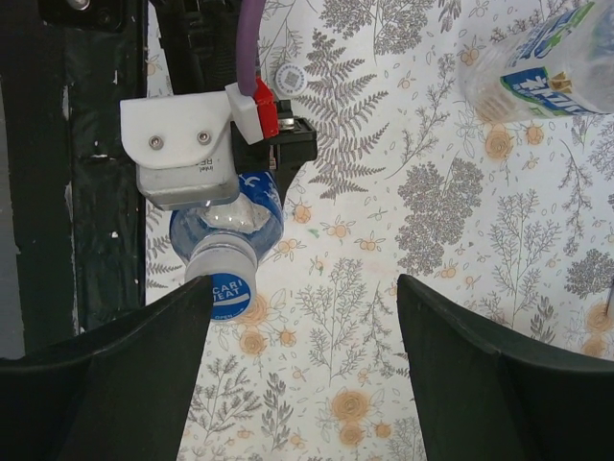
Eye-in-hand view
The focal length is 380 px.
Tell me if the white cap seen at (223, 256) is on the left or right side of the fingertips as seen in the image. left
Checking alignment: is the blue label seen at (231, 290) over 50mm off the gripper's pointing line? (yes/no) no
